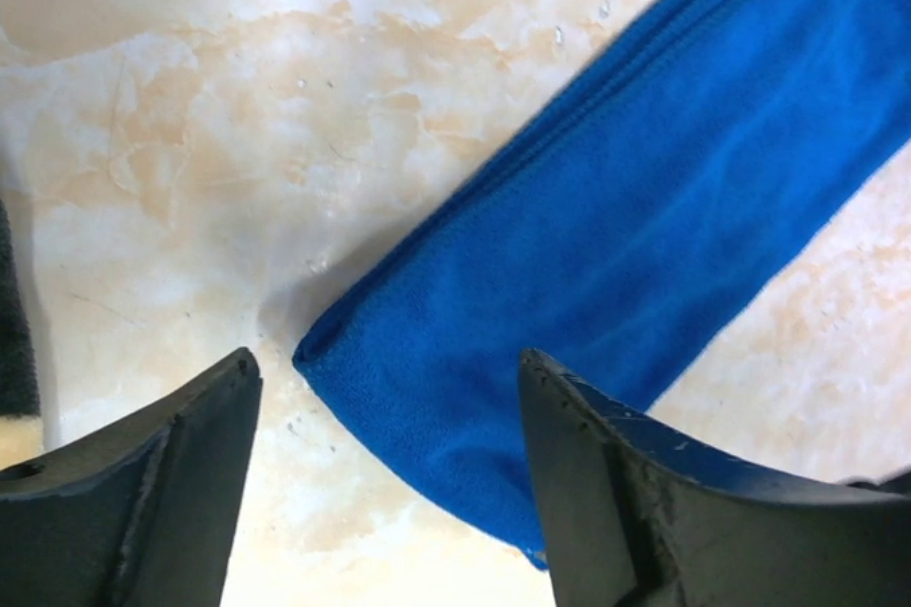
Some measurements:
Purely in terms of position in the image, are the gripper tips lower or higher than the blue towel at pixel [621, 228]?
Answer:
lower
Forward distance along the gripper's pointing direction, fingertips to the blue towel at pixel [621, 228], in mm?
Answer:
93
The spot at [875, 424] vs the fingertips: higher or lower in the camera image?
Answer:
lower
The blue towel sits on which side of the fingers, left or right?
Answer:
right
